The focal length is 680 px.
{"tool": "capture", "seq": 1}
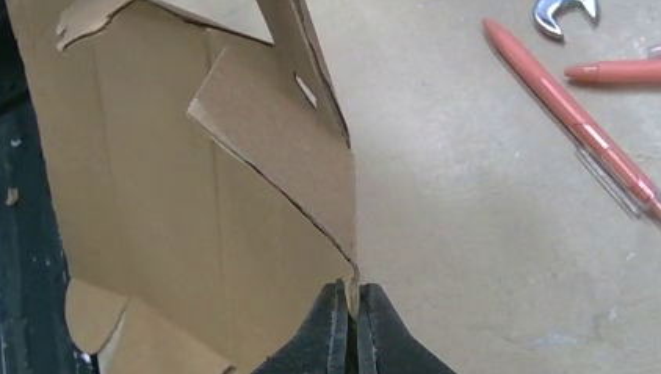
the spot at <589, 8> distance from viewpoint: 13.7 inches
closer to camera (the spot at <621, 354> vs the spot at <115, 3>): The spot at <115, 3>
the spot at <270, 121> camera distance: 8.0 inches
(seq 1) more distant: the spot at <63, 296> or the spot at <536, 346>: The spot at <63, 296>
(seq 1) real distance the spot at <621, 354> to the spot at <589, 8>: 7.0 inches
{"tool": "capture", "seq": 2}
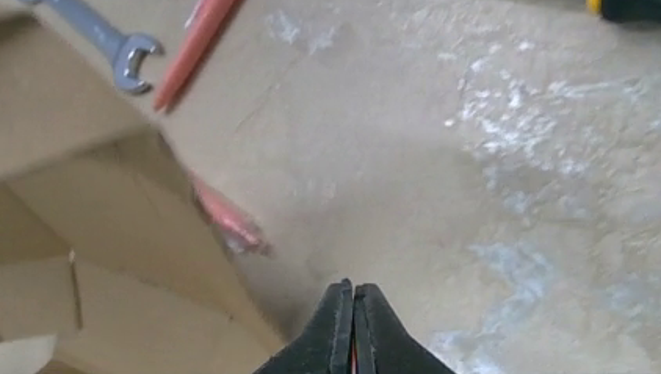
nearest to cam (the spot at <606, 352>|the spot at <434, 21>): The spot at <606, 352>
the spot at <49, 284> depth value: 12.5 inches
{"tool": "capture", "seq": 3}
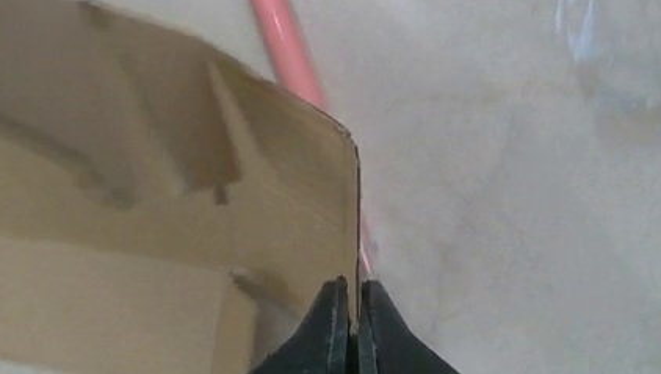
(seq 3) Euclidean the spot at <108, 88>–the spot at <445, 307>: 5.3 inches
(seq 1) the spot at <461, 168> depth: 13.8 inches
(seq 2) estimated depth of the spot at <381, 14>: 11.4 inches
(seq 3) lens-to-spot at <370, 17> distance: 8.8 inches
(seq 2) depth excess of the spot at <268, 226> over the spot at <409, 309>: 1.8 inches
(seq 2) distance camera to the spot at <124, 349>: 12.3 inches
